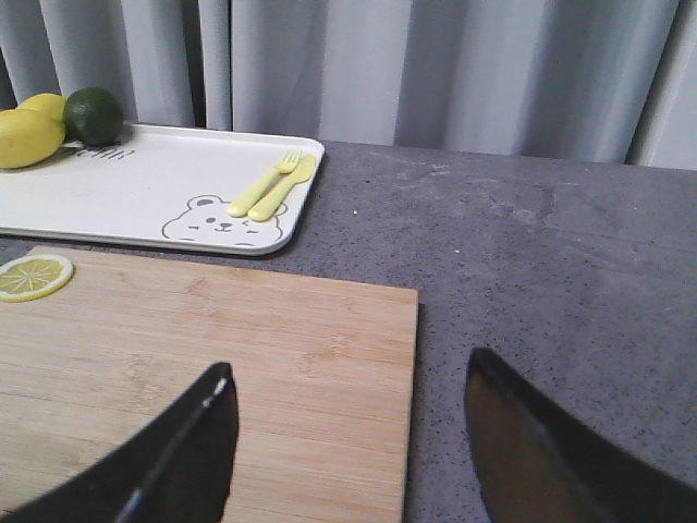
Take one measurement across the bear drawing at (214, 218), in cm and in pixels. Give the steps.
True size ≈ 10.1 cm
Edge pixels: (179, 215), (278, 225)
Apparent size = √((278 − 179)² + (225 − 215)²) = 100 px
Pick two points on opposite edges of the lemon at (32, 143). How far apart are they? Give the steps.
True size ≈ 5.7 cm
Edge pixels: (32, 110), (32, 162)
Apparent size = 162 − 110 = 52 px
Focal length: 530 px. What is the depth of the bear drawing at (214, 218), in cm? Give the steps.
Distance from the camera = focal length × true size ÷ apparent size = 530 × 10.1 ÷ 100 = 53.5 cm
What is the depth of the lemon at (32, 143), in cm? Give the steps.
Distance from the camera = focal length × true size ÷ apparent size = 530 × 5.7 ÷ 52 = 58.1 cm
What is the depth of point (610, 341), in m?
0.405
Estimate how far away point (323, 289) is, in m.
0.419
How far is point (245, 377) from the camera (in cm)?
34.0
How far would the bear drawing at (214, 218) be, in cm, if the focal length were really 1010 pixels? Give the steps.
Distance from the camera = focal length × true size ÷ apparent size = 1010 × 10.1 ÷ 100 = 102.0 cm
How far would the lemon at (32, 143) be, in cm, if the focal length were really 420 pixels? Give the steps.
Distance from the camera = focal length × true size ÷ apparent size = 420 × 5.7 ÷ 52 = 46.0 cm
